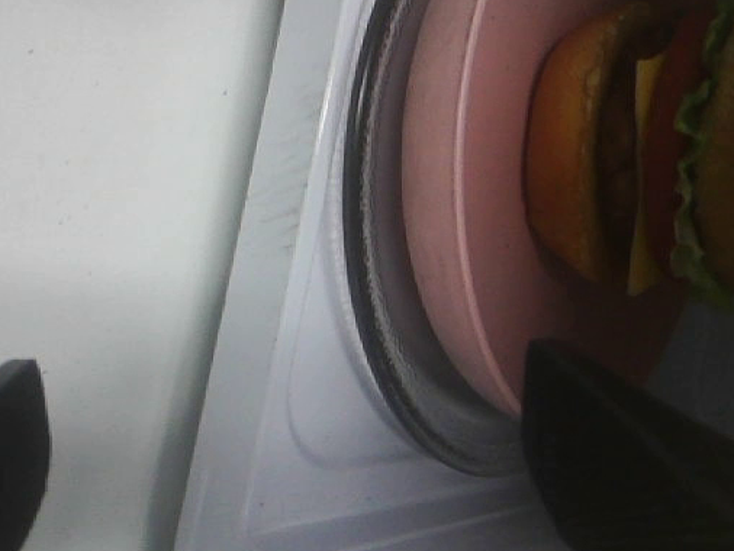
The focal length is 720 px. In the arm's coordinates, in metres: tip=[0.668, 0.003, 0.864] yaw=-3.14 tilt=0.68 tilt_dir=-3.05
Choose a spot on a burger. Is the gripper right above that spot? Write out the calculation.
Burger: pixel (604, 163)
Where the gripper would land: (3, 216)
Offset right in the image ≈ 0.168 m
Offset up in the image ≈ 0.010 m
Image right, in the arm's axes = (cos(yaw), sin(yaw)) = (cos(-3.14), sin(-3.14)) = (-1.000, -0.002)
Image up, in the arm's axes = (-sin(yaw), cos(yaw)) = (0.002, -1.000)
Move = offset right × image right + offset up × image up = 0.168 × (-1.000, -0.002) + 0.010 × (0.002, -1.000) = (-0.168, -0.010) m
Target = tip + move = (0.668, 0.003) + (-0.168, -0.010) = (0.500, -0.007) m
Distance to move = √((-0.168)² + (-0.010)²) = 0.168 m
Lined up (within 0.02 m)? 0.168 ≥ 0.02, so no
